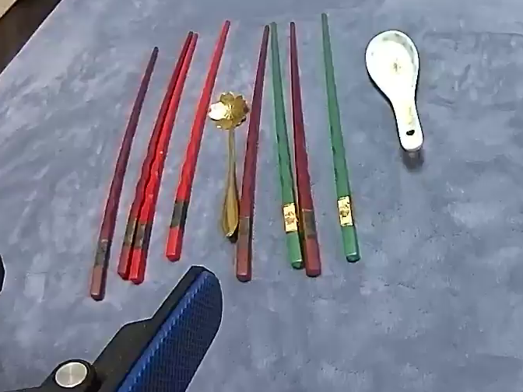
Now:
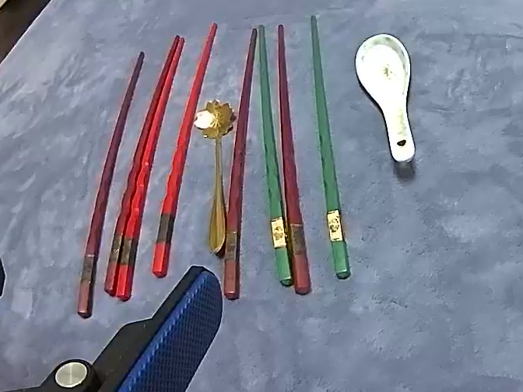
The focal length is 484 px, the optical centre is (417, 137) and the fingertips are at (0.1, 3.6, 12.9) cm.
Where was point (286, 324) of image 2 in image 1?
[296, 306]
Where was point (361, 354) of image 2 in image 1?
[369, 334]
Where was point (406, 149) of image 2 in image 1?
[415, 139]
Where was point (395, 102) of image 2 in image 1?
[404, 95]
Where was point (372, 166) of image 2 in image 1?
[381, 156]
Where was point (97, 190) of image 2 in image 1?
[111, 178]
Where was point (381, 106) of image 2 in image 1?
[390, 99]
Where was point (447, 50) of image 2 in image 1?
[454, 48]
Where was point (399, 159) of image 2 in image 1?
[408, 148]
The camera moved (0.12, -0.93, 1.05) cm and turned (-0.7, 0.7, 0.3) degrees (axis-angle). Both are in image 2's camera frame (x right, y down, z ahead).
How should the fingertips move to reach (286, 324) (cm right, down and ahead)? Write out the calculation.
In image 1: (296, 306)
Lens distortion: too large to triangulate
Depth ≈ 22.1 cm
Right of the camera ≈ -6.6 cm
Down from the camera ≈ 9.3 cm
From the fingertips = (right, down, depth) − fingertips = (-6.6, 9.3, 22.1) − (0.1, 3.6, 12.9) = (-6.7, 5.7, 9.2) cm
Between the fingers? no
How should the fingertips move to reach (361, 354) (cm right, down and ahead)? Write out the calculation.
In image 1: (369, 334)
Lens distortion: too large to triangulate
Depth ≈ 21.2 cm
Right of the camera ≈ -2.7 cm
Down from the camera ≈ 10.3 cm
From the fingertips = (right, down, depth) − fingertips = (-2.7, 10.3, 21.2) − (0.1, 3.6, 12.9) = (-2.8, 6.7, 8.3) cm
Between the fingers? no
